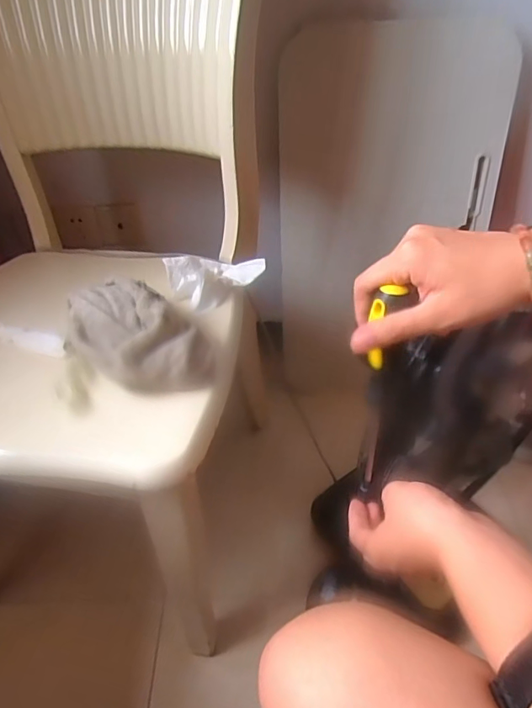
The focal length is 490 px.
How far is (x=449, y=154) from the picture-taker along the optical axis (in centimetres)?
87.2

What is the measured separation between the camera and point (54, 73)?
671 mm

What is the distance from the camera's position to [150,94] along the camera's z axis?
0.672m

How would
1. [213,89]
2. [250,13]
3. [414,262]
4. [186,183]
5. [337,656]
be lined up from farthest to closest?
[186,183], [250,13], [213,89], [414,262], [337,656]

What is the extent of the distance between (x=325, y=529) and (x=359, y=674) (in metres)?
0.575

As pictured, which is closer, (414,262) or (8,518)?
(414,262)

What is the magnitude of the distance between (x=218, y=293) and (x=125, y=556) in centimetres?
46.9

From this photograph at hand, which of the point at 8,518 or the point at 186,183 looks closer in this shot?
the point at 8,518

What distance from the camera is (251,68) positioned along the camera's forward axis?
2.702 ft

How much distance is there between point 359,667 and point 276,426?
796 mm

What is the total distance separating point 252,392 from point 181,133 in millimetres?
513

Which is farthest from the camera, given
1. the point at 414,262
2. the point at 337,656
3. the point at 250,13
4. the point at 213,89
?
the point at 250,13

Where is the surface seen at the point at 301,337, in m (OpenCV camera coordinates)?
(0.079, -0.036, 1.076)

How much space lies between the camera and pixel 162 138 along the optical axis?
0.690 meters

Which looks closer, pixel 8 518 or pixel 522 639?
pixel 522 639

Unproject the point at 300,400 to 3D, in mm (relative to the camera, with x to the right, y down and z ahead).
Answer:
(66, 91, 949)

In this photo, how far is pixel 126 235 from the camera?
1017 mm

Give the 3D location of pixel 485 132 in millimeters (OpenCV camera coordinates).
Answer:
(375, -379, 834)

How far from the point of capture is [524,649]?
250mm

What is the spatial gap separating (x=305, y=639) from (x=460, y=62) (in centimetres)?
81.0

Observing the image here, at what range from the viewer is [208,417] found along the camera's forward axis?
1.578 ft

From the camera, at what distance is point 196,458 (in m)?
0.445

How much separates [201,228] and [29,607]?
0.751 meters
